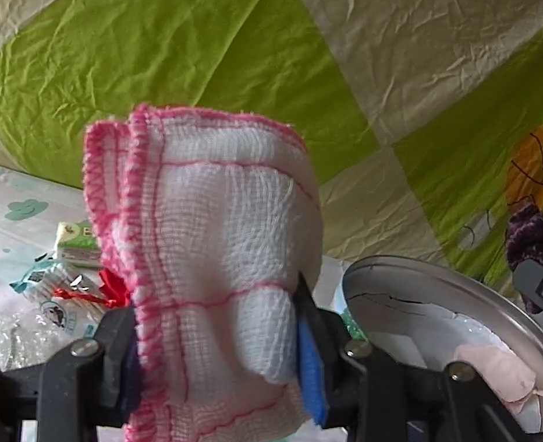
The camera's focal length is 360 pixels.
pixel (86, 306) distance from lens (cm):
22.4
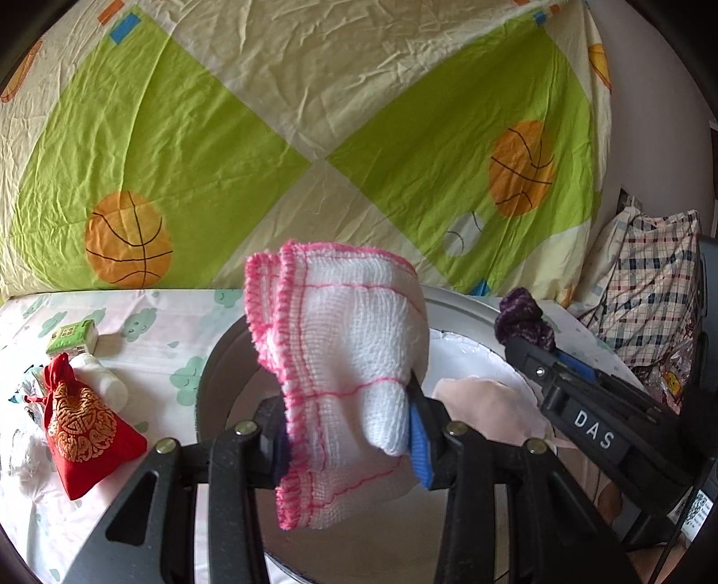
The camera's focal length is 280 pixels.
pixel (248, 452) distance from lens (cm):
6.7
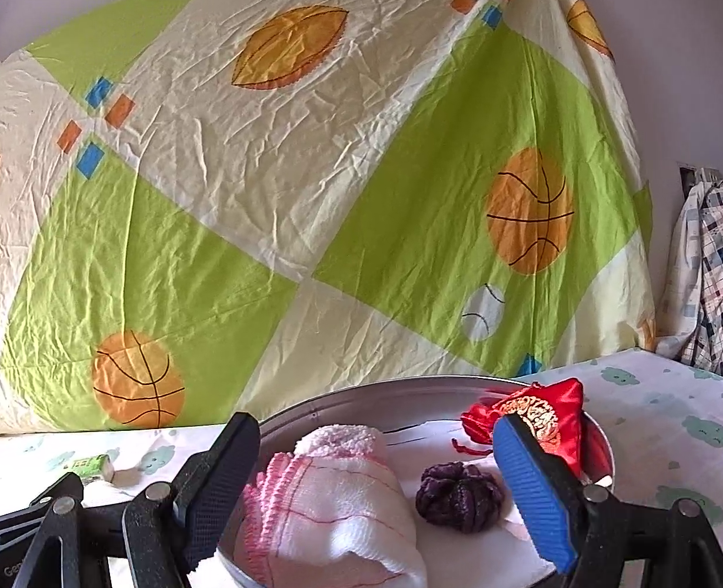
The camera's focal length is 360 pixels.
pixel (225, 450) distance from lens (cm):
9.0
